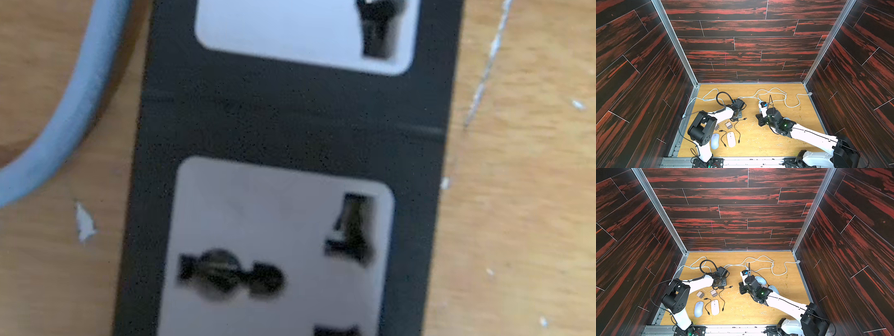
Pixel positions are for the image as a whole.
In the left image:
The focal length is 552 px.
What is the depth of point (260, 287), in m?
0.08
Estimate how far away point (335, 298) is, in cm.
8.1
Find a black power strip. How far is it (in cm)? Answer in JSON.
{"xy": [301, 121], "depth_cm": 8.1}
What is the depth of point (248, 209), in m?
0.08
